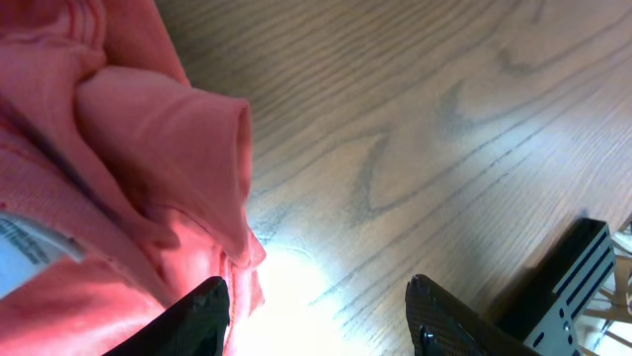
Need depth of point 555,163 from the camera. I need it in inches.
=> ~11.8 in
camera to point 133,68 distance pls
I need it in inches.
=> ~5.2 in
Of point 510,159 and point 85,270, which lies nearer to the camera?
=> Point 85,270
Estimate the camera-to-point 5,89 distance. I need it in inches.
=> ~4.5 in
